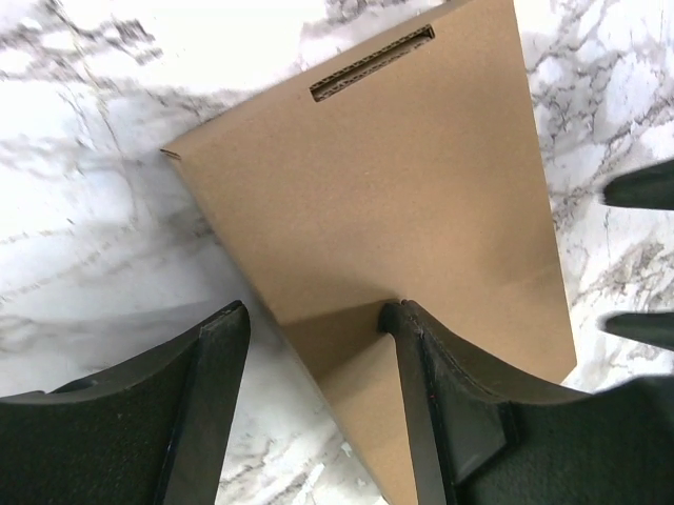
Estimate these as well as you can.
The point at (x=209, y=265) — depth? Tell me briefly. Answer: 14.4 cm or so.
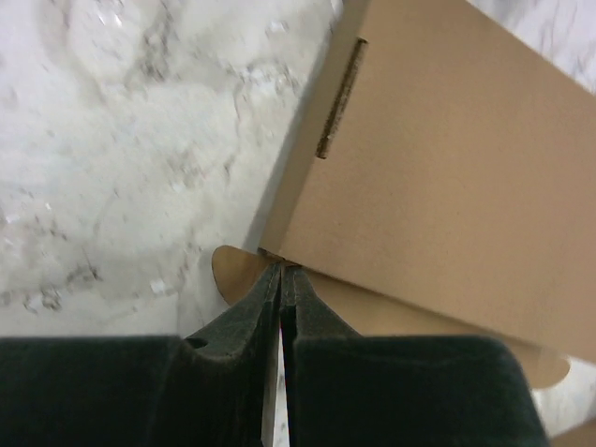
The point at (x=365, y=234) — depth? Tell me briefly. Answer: 14.9 cm or so.
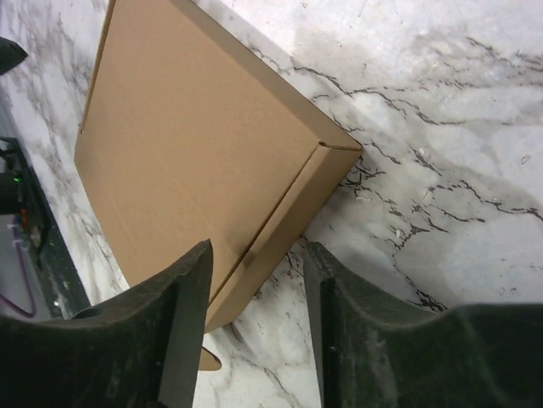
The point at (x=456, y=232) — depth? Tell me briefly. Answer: 12.7 cm or so.
